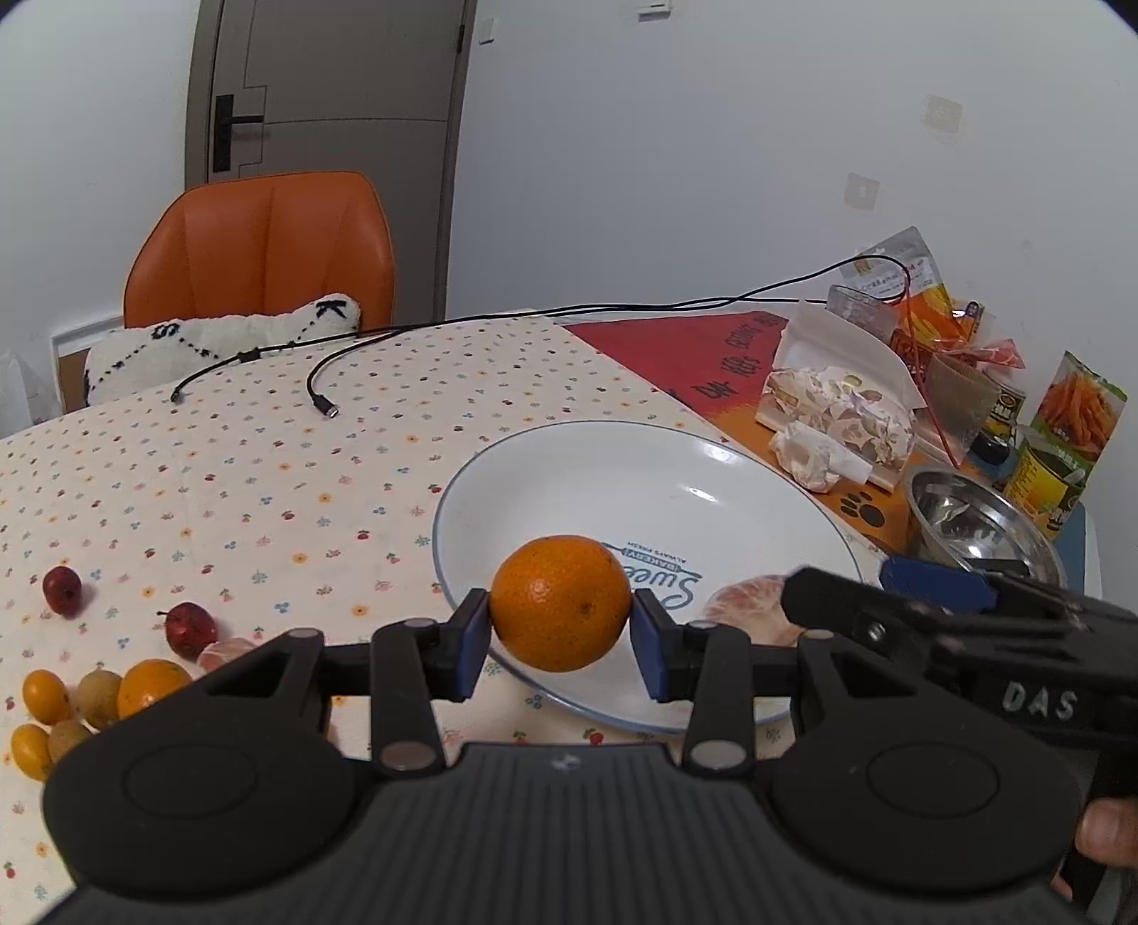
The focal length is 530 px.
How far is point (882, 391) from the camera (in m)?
0.38
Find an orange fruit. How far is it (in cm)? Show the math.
Location: (559, 595)
Edges: (497, 633), (623, 570)
Span in pixels = √((623 − 497)² + (633 − 570)²) = 141 px
Actual span ≈ 3.9 cm
Distance = focal length × actual span ÷ span in pixels = 530 × 3.9 ÷ 141 = 14.7 cm
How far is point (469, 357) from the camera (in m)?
0.46
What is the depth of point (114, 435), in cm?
30.3
